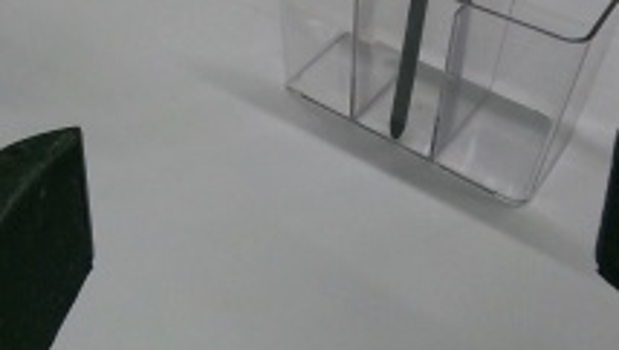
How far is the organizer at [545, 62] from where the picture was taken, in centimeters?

20.6 centimeters

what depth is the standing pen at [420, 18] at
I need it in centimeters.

22.5 centimeters

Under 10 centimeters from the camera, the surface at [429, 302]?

nope

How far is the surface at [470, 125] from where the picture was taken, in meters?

0.247 meters

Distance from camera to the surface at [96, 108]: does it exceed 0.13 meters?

yep

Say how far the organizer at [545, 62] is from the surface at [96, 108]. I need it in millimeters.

206 millimeters

